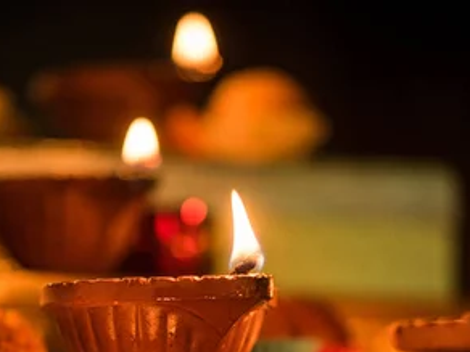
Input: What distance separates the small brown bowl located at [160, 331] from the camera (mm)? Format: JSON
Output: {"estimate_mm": 493}
